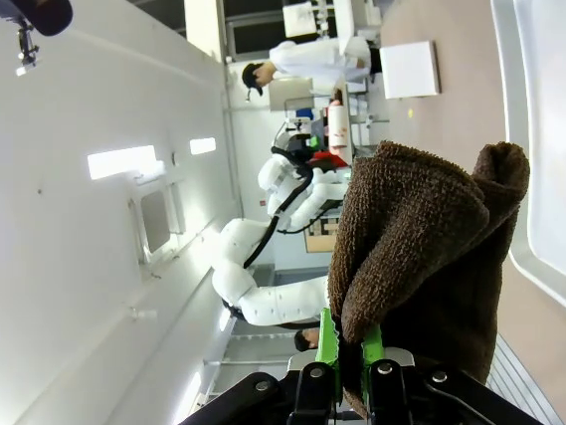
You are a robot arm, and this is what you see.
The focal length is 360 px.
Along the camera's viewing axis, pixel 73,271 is 2.0 metres out.
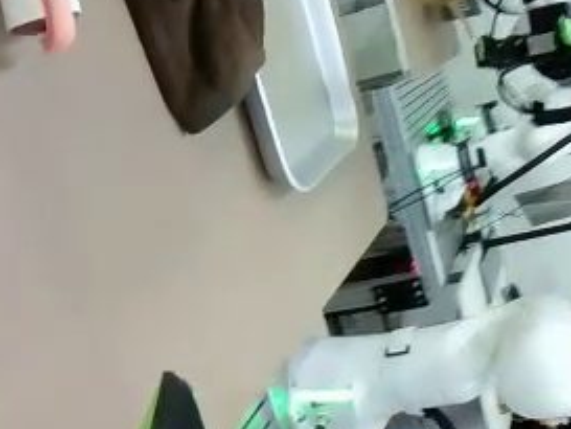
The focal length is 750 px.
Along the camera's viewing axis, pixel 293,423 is 1.0 metres out.
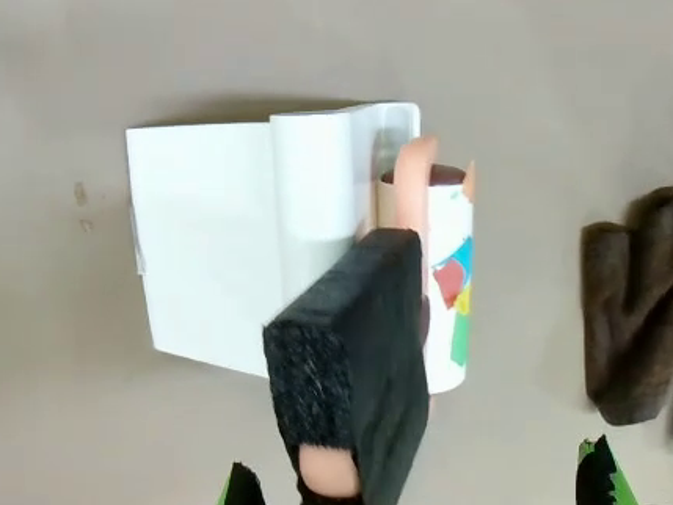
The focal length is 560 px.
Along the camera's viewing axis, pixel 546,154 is 0.3 metres out.
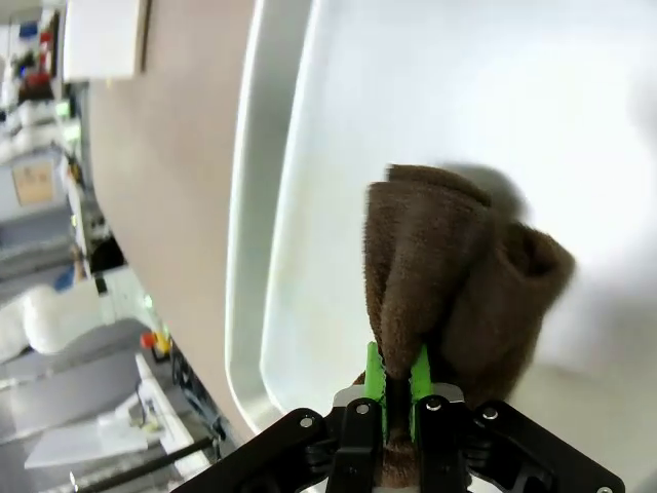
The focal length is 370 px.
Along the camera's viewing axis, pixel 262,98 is 0.2 metres out.
